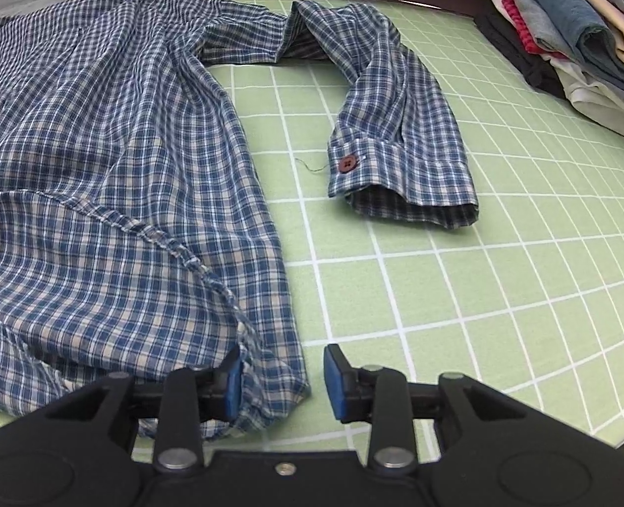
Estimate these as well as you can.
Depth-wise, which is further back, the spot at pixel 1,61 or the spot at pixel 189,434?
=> The spot at pixel 1,61
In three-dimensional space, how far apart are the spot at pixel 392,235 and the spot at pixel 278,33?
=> Around 26.2 centimetres
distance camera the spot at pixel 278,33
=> Around 34.0 centimetres
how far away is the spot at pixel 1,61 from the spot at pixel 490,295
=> Around 60.7 centimetres
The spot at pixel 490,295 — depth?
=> Around 20.9 centimetres
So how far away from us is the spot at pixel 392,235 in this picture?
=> Around 22.5 centimetres
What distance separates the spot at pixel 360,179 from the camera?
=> Around 21.0 centimetres
